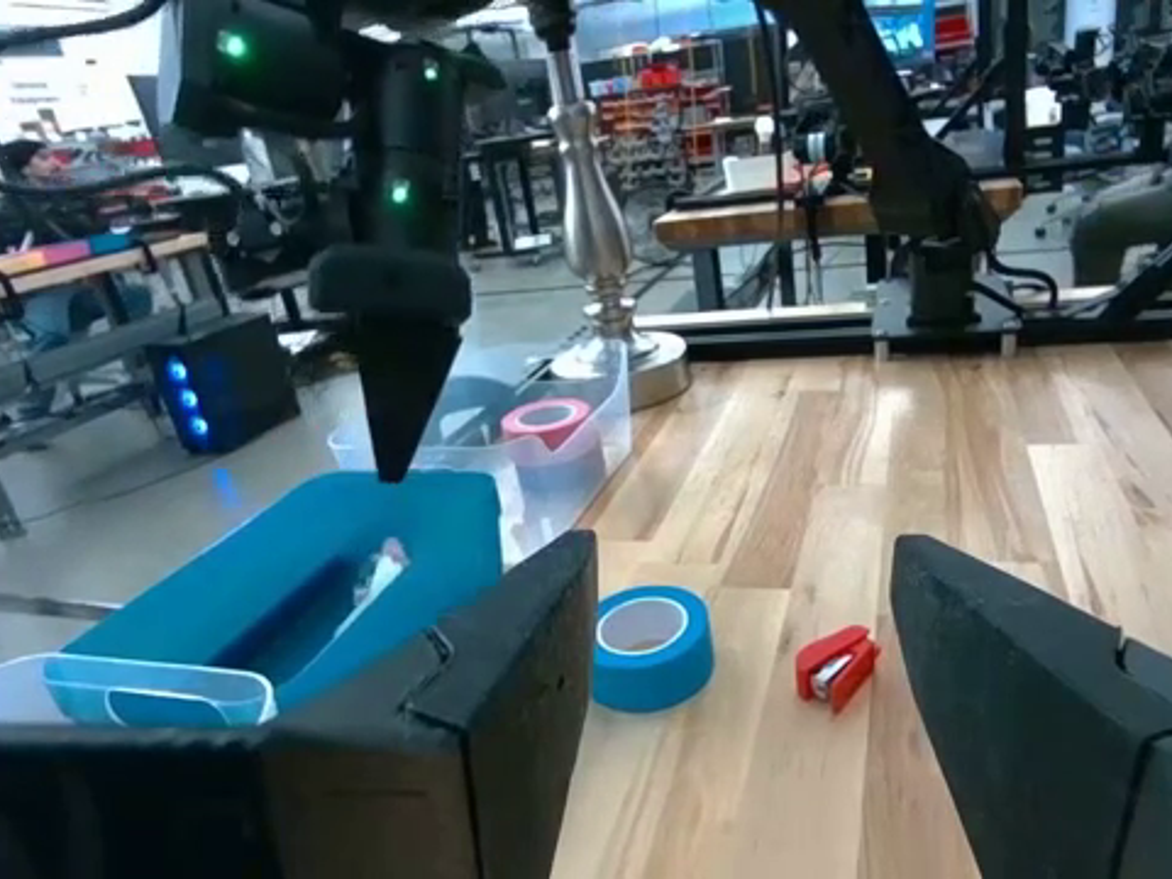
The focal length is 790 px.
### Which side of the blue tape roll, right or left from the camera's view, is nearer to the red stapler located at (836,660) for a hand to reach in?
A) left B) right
B) right

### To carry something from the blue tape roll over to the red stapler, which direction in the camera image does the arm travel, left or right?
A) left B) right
B) right

